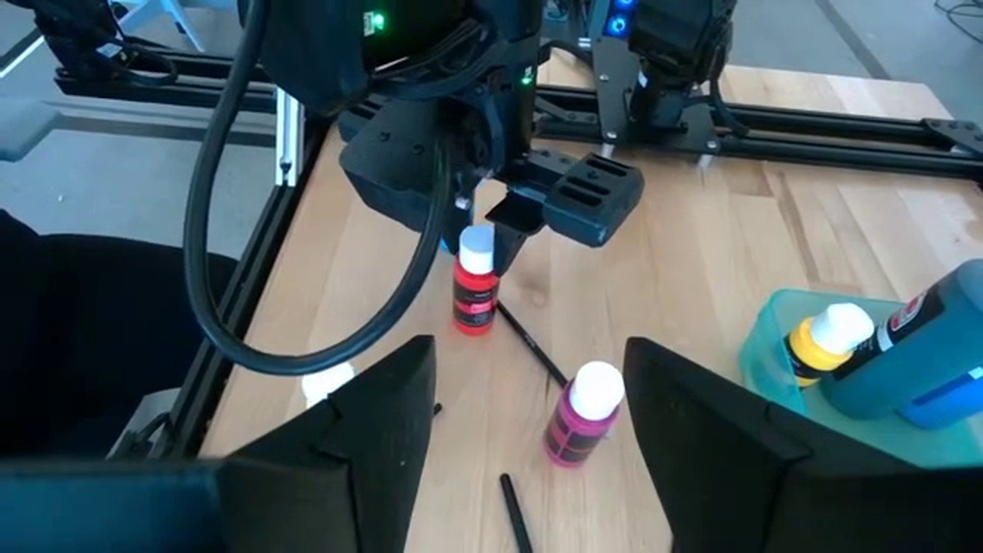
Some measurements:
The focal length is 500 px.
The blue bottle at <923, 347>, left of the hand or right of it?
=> right
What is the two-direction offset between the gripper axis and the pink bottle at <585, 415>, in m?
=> right: 0.043, down: 0.114
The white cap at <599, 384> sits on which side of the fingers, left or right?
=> right
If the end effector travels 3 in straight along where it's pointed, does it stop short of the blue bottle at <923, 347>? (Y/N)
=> Y
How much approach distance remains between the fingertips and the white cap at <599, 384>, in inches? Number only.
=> 5.3
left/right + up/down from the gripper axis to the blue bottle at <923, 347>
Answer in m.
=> right: 0.258, down: 0.095
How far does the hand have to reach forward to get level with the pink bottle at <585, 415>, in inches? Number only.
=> 5.3
